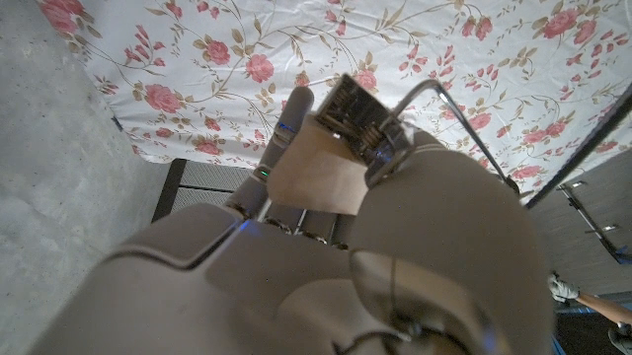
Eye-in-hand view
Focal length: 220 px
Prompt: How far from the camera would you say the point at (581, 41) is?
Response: 0.457 m

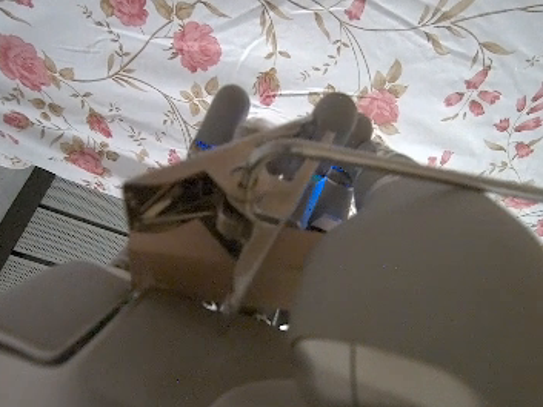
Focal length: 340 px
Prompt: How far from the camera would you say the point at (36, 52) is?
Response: 0.488 m

